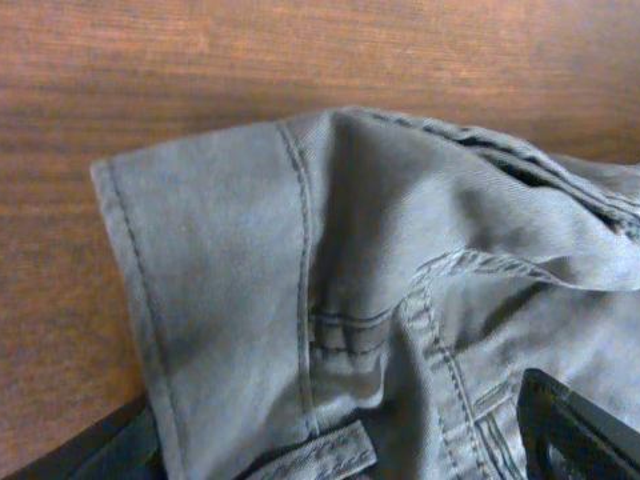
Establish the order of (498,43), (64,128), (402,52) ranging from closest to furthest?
(64,128) < (402,52) < (498,43)

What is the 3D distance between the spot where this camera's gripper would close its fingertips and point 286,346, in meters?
0.021

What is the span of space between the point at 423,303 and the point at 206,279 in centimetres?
6.8

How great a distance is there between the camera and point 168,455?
86 mm

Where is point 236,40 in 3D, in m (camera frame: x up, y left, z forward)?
(0.068, 0.028, 0.151)

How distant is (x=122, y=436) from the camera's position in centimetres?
7.0

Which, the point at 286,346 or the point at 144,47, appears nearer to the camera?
the point at 286,346

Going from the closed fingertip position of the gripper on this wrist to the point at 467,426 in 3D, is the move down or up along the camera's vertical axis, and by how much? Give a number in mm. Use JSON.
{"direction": "down", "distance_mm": 23}

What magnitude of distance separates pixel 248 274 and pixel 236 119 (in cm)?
6.5

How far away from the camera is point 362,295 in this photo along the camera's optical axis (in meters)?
0.114

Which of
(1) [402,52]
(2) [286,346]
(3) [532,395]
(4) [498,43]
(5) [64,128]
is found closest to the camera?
(3) [532,395]

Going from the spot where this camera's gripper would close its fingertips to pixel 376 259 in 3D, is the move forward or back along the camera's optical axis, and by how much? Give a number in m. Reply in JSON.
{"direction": "forward", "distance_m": 0.018}

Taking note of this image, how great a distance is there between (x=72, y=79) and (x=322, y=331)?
102mm

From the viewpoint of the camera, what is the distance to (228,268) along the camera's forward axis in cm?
9.9

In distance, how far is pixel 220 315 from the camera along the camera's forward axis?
0.098m

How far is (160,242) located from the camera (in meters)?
0.094

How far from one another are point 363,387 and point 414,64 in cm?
12.9

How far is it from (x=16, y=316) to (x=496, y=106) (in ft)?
0.612

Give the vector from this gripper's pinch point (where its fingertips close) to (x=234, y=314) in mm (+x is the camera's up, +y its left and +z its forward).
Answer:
(17, 27, 4)

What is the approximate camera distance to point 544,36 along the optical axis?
20.8 centimetres

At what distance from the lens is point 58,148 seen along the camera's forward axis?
12.6 cm

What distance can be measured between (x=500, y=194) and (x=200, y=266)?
0.269 feet

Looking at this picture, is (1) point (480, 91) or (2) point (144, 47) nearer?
(2) point (144, 47)

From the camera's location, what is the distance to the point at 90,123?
0.426 feet

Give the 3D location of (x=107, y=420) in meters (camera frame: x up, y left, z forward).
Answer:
(-0.030, 0.034, 0.073)

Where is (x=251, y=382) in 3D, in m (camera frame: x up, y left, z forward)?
(-0.033, 0.015, 0.101)
